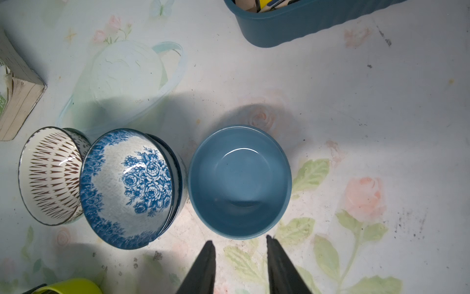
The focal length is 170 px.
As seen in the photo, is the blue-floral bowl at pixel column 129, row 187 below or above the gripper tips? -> Above
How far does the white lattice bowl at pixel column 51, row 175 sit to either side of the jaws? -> Left: 265 mm
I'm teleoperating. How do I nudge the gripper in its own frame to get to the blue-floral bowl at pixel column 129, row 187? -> Left: 140 mm, down: 48 mm, forward: 109 mm
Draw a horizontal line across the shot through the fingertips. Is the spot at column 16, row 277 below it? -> Yep
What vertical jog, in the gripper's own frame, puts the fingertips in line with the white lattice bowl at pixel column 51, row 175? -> Down: 46 mm
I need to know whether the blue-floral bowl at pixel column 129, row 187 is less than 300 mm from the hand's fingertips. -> Yep
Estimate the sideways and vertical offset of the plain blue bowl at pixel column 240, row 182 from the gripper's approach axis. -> Right: 5 mm, down: 43 mm
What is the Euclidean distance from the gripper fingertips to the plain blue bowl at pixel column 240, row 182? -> 121 mm
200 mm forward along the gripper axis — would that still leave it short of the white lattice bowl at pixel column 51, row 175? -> Nope
